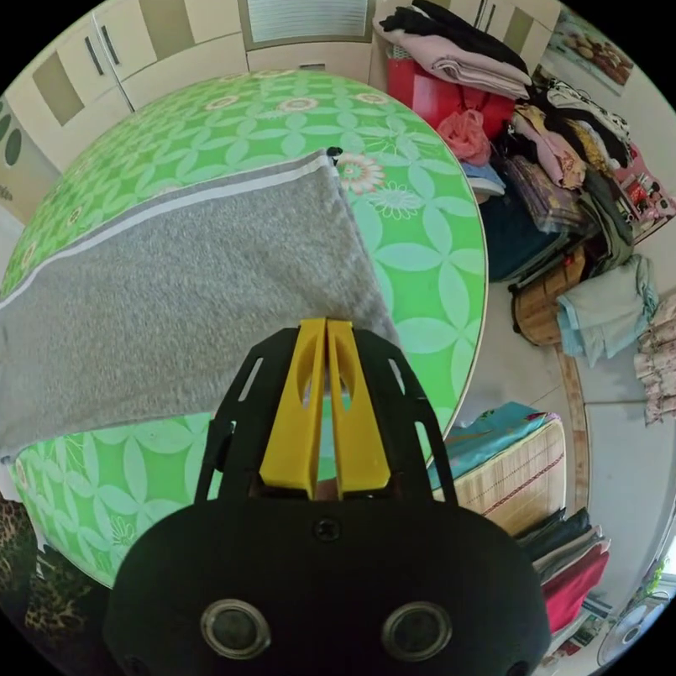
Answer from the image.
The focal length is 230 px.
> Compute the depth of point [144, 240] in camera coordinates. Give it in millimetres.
220 mm
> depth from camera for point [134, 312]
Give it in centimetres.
20.0 cm
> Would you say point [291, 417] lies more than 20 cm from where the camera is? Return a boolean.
False
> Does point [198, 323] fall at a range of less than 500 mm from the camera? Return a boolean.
True
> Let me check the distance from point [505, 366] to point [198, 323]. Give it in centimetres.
144.5 cm
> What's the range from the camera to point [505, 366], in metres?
1.141 m
